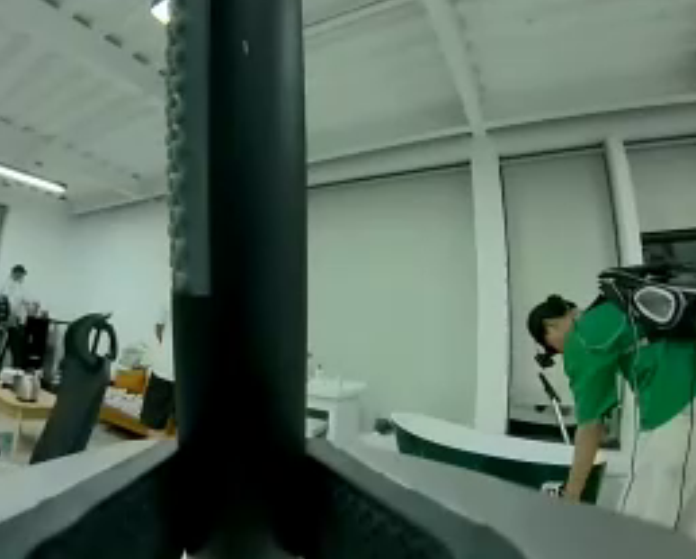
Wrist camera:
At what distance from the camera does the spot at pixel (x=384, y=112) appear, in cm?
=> 316.5 centimeters
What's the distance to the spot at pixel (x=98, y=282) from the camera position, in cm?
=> 467.8 centimeters
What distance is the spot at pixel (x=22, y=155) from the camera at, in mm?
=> 3358 millimeters
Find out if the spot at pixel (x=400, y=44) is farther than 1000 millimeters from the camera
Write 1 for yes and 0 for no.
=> 1
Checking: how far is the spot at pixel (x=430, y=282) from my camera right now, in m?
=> 3.333 meters
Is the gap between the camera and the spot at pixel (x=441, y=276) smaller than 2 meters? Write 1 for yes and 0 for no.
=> 0
